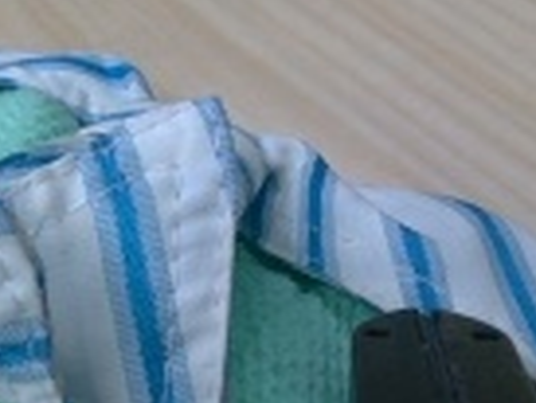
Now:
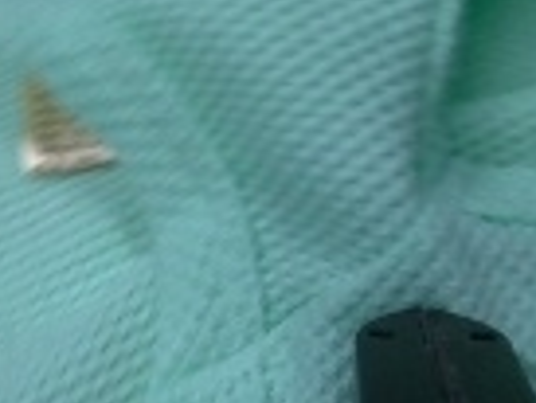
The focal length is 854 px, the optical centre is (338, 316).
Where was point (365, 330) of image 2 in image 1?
on the gripper
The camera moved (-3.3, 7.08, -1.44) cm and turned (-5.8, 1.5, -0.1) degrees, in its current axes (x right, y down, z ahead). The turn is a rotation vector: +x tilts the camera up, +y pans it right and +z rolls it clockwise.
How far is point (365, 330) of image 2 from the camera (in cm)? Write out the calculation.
Match in image 1: it moves with the camera, so can't triangulate
Estimated depth: about 9.4 cm
